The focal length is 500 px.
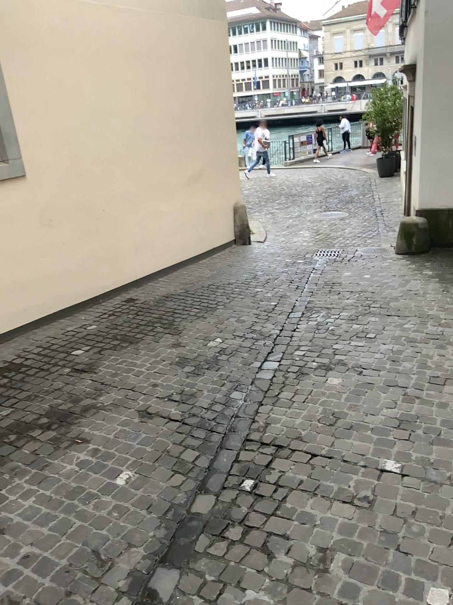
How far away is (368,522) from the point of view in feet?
7.22

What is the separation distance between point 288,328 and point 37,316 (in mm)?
2460

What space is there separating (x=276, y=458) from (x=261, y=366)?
4.00 feet

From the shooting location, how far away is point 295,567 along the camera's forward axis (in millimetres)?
2000

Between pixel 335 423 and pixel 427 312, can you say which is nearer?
pixel 335 423

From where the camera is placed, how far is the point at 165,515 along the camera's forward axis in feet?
7.78

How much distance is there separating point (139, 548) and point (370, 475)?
3.80 feet

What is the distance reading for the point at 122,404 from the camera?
11.2ft

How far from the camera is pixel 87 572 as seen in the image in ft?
6.78

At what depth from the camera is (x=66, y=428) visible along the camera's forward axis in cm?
315

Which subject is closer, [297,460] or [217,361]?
[297,460]

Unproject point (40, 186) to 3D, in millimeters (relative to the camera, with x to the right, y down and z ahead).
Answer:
(-1773, -1042, 4820)

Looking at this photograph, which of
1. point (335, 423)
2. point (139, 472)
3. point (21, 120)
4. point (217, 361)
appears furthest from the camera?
point (21, 120)

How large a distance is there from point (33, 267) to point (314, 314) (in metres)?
2.74

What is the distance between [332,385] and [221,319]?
1715 mm

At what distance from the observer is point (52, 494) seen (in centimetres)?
255

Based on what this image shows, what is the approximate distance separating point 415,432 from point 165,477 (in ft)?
4.59

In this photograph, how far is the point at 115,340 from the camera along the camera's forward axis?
4570 millimetres

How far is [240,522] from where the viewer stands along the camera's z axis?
229 cm

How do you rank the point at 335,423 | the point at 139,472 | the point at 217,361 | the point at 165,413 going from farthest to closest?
the point at 217,361, the point at 165,413, the point at 335,423, the point at 139,472

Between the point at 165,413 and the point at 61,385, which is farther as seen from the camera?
the point at 61,385

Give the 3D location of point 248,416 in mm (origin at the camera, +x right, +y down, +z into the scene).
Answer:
(141, 761, 3199)

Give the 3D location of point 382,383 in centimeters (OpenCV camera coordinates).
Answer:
(107, 59, 344)
